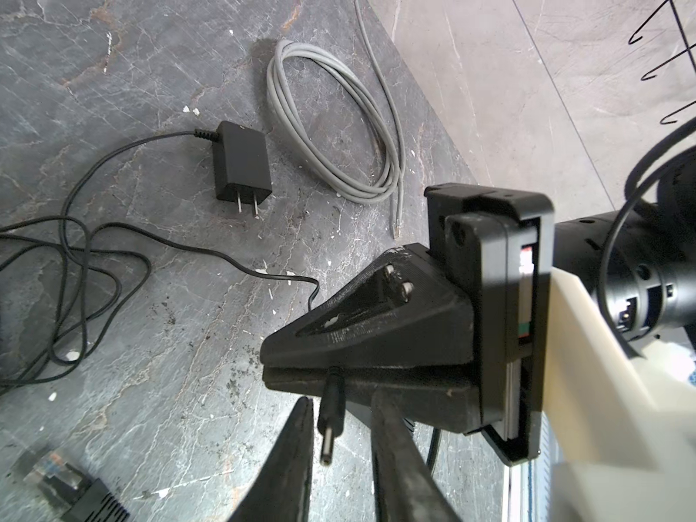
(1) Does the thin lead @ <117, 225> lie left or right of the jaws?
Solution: left
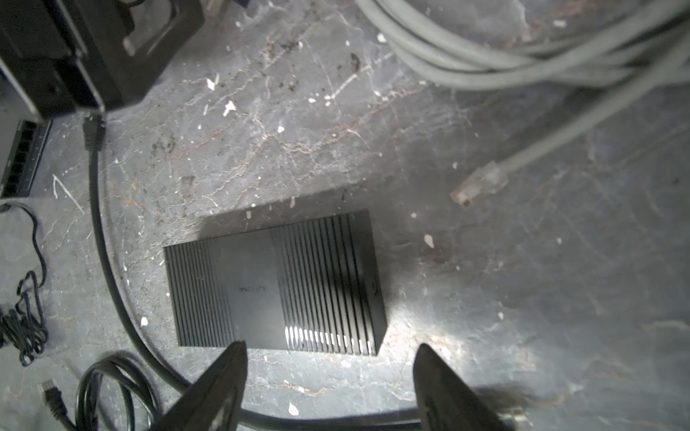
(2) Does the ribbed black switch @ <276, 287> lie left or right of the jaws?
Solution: left
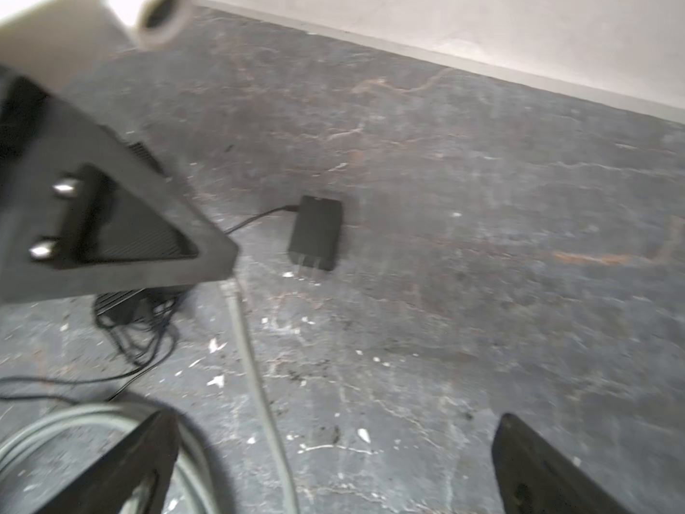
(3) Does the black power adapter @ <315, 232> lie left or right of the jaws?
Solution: left
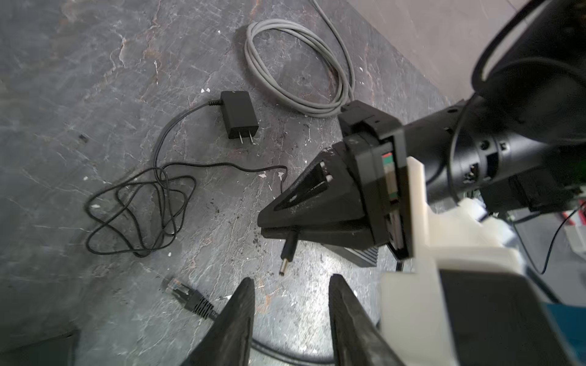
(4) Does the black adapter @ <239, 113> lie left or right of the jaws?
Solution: left
